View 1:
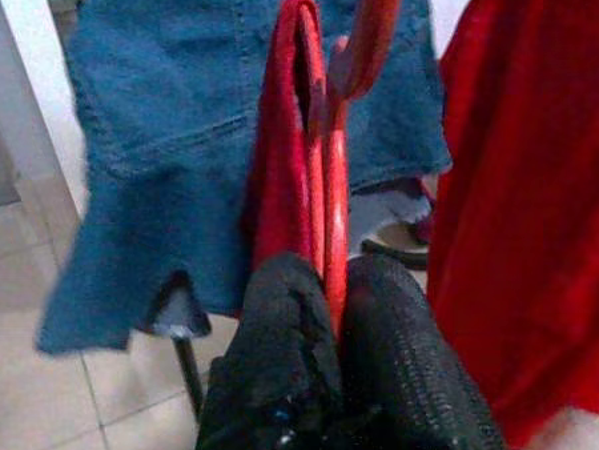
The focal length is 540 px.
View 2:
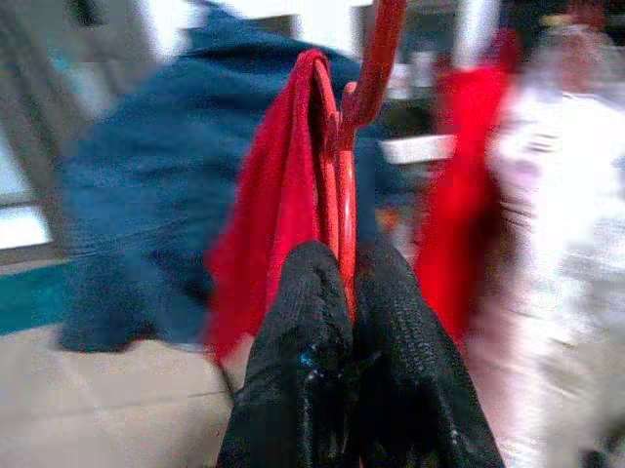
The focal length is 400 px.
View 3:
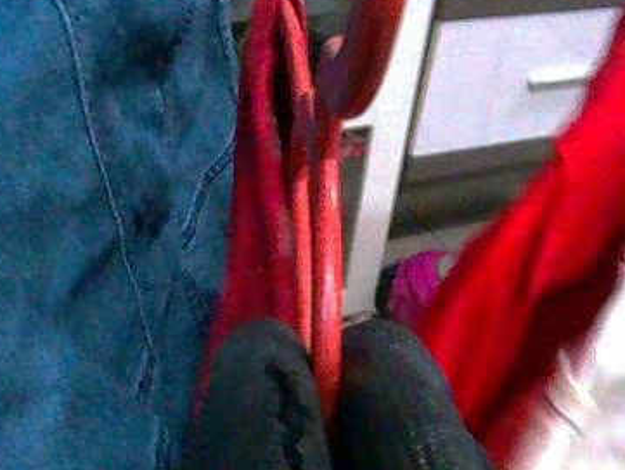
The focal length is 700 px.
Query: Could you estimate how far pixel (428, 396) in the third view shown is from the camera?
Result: approx. 7.2 centimetres
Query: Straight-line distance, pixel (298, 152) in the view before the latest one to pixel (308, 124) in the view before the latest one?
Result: approx. 1.4 centimetres
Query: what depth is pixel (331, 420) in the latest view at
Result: approx. 7.7 centimetres
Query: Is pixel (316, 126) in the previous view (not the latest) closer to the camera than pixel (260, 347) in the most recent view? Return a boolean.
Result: false
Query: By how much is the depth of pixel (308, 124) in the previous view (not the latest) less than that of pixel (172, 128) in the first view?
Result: 14.2 centimetres
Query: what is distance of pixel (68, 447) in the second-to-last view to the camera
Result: approx. 86.1 centimetres
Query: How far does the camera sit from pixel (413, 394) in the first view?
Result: approx. 6.1 centimetres
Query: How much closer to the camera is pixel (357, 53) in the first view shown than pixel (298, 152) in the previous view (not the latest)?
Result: 6.2 centimetres
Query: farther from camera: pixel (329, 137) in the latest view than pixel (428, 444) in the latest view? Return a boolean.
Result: true
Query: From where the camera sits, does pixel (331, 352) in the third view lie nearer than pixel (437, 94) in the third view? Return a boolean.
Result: true
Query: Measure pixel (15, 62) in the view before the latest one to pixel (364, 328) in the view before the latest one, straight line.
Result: approx. 126.3 centimetres
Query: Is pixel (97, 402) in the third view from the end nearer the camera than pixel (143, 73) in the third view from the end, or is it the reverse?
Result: pixel (143, 73) in the third view from the end
